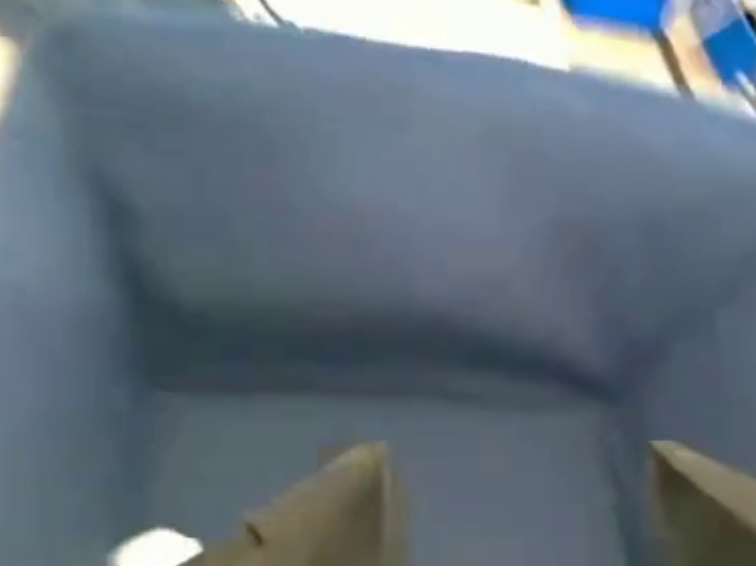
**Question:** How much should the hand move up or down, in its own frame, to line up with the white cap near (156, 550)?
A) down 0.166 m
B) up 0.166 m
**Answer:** A

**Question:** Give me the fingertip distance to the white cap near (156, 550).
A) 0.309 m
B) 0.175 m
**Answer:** A

